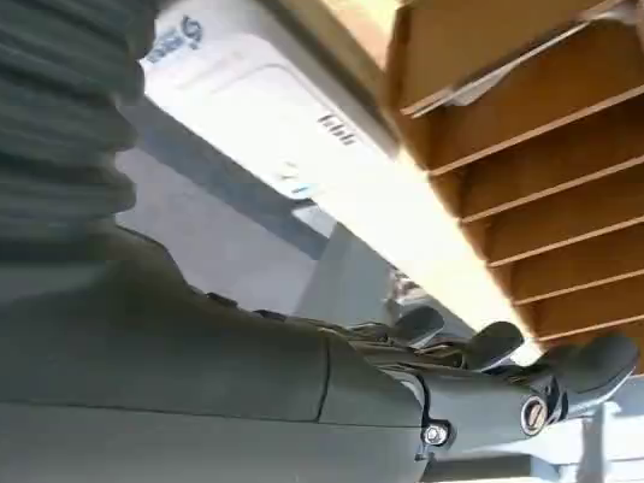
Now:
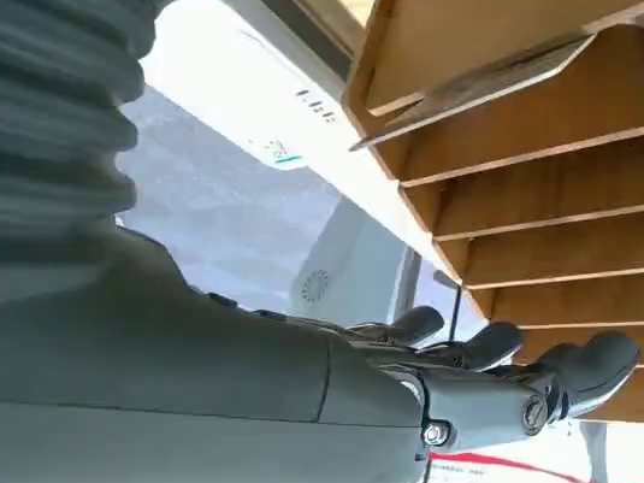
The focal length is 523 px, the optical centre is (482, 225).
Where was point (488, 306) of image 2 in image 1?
[508, 281]
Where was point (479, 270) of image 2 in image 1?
[501, 246]
